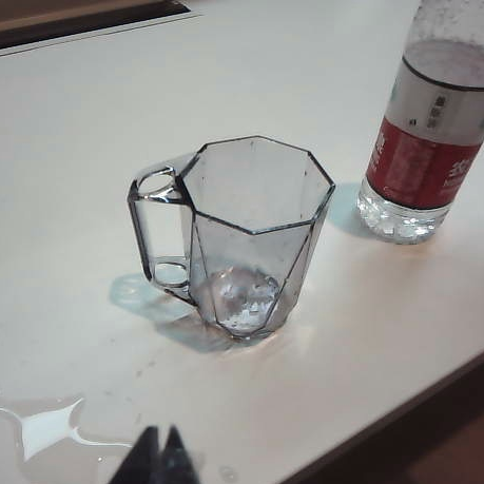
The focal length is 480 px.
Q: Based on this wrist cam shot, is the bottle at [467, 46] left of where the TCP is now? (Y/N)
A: N
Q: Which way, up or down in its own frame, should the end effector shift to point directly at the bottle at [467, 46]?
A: up
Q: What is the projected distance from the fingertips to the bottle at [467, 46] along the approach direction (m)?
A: 0.224
